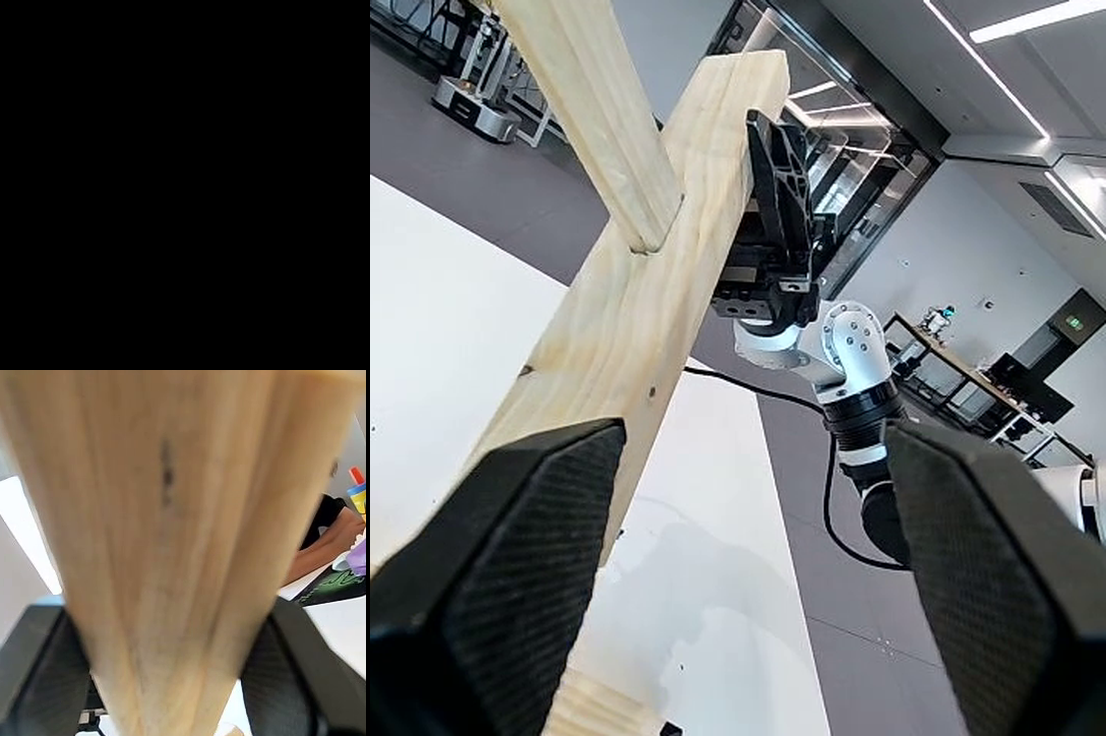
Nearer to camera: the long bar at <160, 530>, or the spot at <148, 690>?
The long bar at <160, 530>
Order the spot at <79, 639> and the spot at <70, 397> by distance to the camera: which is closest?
The spot at <70, 397>
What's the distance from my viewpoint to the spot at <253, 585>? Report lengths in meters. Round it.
0.07 m
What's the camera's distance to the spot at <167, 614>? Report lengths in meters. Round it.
0.07 m
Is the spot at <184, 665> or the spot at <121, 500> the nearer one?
The spot at <121, 500>
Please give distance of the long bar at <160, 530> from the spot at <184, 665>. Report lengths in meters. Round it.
0.04 m
